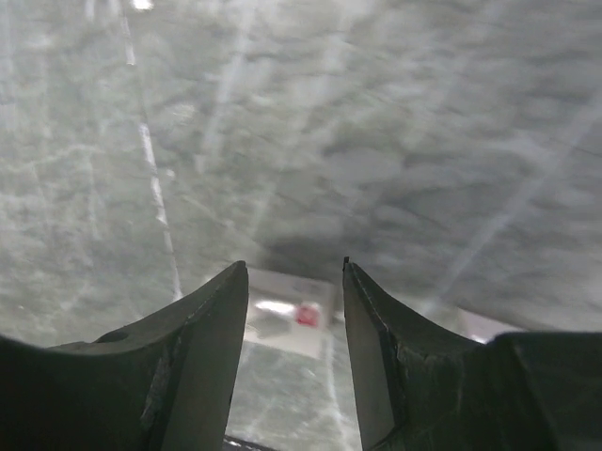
what depth is pixel column 212, row 173 at
=> 0.146 metres
Could you estimate how far pixel column 508, row 111 is from the camera?
=> 0.108 metres
Verify: pixel column 576, row 97 has smaller depth from the camera than pixel column 253, row 308.
=> yes
Is pixel column 451, row 19 nearer the camera than pixel column 570, row 303, or is it the reverse?
=> pixel column 451, row 19
What depth would a depth sensor at the camera report for pixel column 517, row 179?
=> 0.117 metres
Find the real distance, not the image one, between pixel column 212, row 173 and pixel column 570, row 303.
=> 0.143 metres
